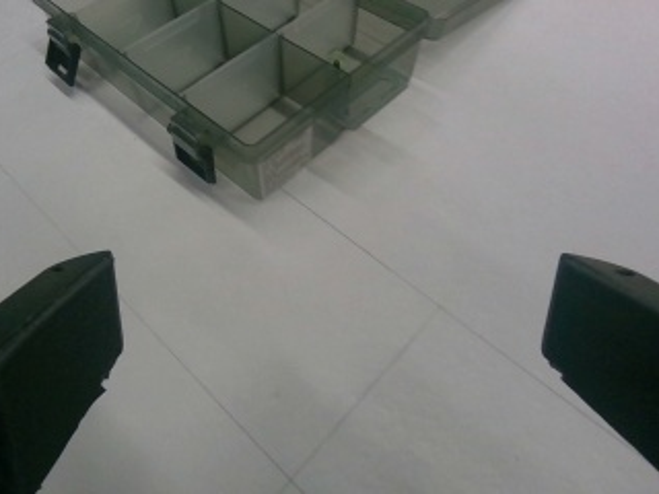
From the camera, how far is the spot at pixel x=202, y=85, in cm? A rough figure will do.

21 centimetres.

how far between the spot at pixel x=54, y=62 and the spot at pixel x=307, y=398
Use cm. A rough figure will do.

24 centimetres.

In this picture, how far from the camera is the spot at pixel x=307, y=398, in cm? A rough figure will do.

18 centimetres.

